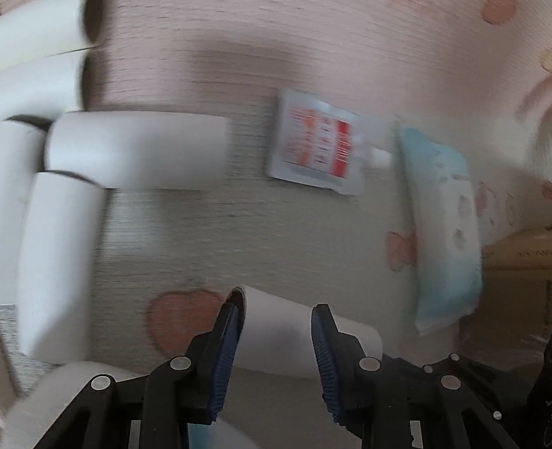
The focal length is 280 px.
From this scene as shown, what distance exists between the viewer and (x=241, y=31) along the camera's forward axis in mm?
164

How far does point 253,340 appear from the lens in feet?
0.394

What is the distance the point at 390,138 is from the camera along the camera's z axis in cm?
21.7

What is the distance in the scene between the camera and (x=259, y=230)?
0.563 ft

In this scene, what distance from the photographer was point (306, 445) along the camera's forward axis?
0.178 m

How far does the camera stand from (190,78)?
156 millimetres

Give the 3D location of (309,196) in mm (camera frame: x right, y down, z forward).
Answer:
(23, -19, 187)

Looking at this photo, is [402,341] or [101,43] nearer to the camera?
[101,43]

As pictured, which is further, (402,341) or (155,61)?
(402,341)

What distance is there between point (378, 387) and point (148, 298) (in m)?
0.127

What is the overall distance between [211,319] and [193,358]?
0.077 metres

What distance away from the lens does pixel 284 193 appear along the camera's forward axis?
0.179m

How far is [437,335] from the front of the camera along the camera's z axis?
0.793 ft

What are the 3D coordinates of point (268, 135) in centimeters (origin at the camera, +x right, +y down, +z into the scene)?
(-0.5, -5.9, 17.4)

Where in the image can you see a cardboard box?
(549, 257)

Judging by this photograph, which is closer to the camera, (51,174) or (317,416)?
(51,174)

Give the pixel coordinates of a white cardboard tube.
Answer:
(280, 333)

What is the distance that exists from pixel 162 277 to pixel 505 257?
0.311 meters

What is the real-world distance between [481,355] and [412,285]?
0.148 metres
